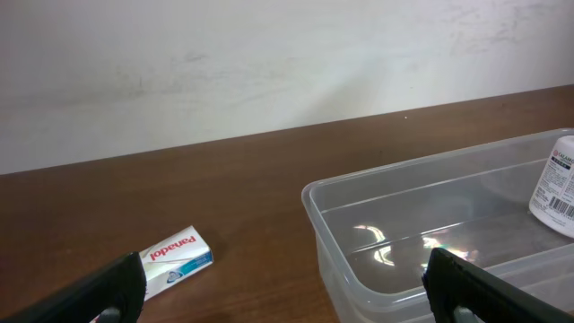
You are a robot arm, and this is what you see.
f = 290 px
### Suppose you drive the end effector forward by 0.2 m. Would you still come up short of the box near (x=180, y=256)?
No.

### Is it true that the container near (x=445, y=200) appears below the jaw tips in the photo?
No.

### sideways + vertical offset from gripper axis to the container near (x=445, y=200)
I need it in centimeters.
17.0 cm to the right and 10.3 cm down.

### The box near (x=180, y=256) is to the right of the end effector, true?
No.

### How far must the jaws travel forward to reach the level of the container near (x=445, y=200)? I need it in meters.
Around 0.193 m.

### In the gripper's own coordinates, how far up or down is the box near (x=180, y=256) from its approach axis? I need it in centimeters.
14.6 cm down.

